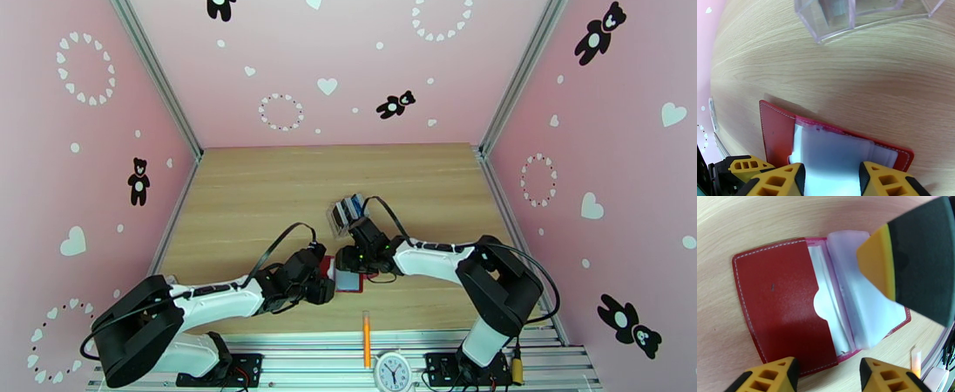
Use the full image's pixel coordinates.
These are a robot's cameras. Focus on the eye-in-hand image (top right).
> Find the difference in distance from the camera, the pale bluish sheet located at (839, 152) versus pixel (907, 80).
1.0 in
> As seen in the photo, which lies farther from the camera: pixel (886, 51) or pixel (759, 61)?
pixel (759, 61)
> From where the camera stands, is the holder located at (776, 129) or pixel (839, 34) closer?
pixel (839, 34)
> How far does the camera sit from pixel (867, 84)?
3.5 in
